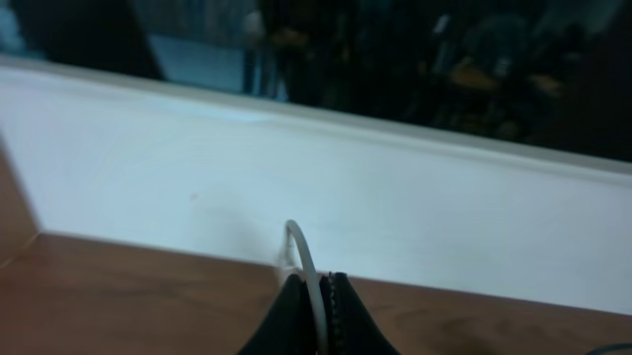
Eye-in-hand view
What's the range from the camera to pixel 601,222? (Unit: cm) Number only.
65.3
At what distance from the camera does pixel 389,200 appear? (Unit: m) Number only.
0.642
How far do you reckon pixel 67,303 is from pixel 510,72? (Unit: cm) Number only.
98.9
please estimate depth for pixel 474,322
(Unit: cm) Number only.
71.6
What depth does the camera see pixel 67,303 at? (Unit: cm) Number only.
60.3
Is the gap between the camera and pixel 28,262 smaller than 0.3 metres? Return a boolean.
False
